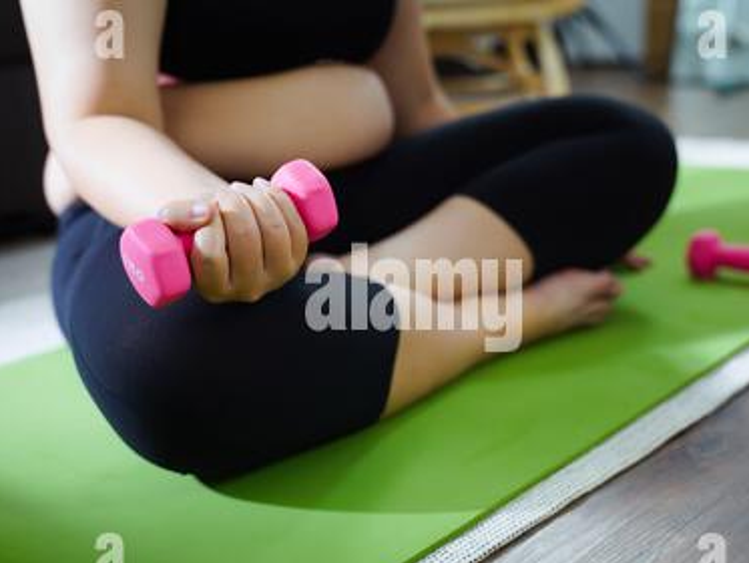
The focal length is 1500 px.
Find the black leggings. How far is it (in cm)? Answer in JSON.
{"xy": [342, 374], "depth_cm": 137.2}
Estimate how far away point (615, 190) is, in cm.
166.6
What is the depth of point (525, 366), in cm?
157.6
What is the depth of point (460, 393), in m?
1.516
